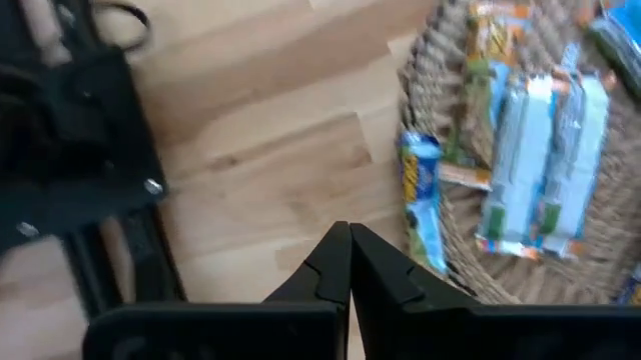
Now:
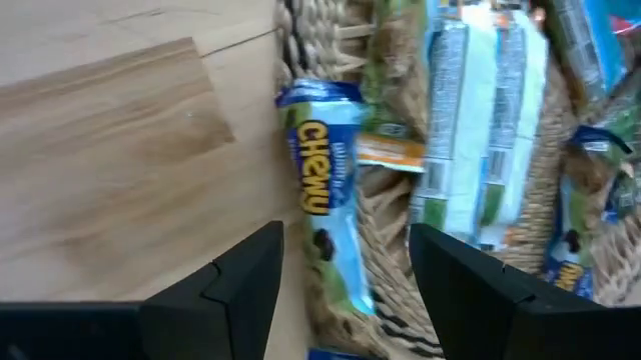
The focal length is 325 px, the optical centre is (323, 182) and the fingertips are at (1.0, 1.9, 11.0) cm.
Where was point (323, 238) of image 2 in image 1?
[411, 216]
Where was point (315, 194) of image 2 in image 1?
[410, 192]
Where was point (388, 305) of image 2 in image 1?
[462, 277]
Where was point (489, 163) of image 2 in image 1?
[548, 189]
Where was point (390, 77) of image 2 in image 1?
[463, 130]
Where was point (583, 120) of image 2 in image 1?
out of view
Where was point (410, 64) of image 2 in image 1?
[476, 122]
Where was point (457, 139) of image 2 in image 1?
[517, 170]
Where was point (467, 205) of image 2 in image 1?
[522, 214]
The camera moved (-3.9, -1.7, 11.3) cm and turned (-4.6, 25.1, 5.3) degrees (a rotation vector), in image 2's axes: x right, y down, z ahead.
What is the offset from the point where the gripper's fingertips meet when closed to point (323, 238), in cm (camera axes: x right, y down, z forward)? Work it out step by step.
Match in image 1: (411, 216)
Lens distortion: small
Corrected for the turn = (411, 216) rotated by (4.6, -25.1, -5.3) degrees = (268, 187)
Shift in x = 268 − 323 = -55 px
Pixels from centre = 268 − 323 = -55 px
Depth = (focal length × move right − pixels from centre × move ahead) ÷ shift = (325 × (-3.9) − (-55) × 11.3) ÷ (-55) = (-1267.5 − (-621.5)) ÷ (-55) = -646 ÷ (-55) = 11.7 cm
Right of the camera = (x − centre x) × depth ÷ focal length = (323 − 323) × 11.7 ÷ 325 = 0.0 cm
Down from the camera = (y − centre y) × depth ÷ focal length = (238 − 182) × 11.7 ÷ 325 = 2.0 cm
Offset = (right, down, depth) − fingertips = (0.0, 2.0, 11.7) − (1.0, 1.9, 11.0) = (-1.0, 0.1, 0.7) cm
Between the fingers? maybe
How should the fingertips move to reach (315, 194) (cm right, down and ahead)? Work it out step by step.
Match in image 1: (410, 192)
Lens distortion: small
Corrected for the turn = (410, 192) rotated by (4.6, -25.1, -5.3) degrees = (264, 164)
Shift in x = 264 − 315 = -51 px
Pixels from centre = 264 − 323 = -59 px
Depth = (focal length × move right − pixels from centre × move ahead) ÷ shift = (325 × (-3.9) − (-59) × 11.3) ÷ (-51) = (-1267.5 − (-666.7)) ÷ (-51) = -600.8 ÷ (-51) = 11.8 cm
Right of the camera = (x − centre x) × depth ÷ focal length = (315 − 323) × 11.8 ÷ 325 = -0.3 cm
Down from the camera = (y − centre y) × depth ÷ focal length = (194 − 182) × 11.8 ÷ 325 = 0.4 cm
Offset = (right, down, depth) − fingertips = (-0.3, 0.4, 11.8) − (1.0, 1.9, 11.0) = (-1.3, -1.5, 0.8) cm
Between the fingers? maybe
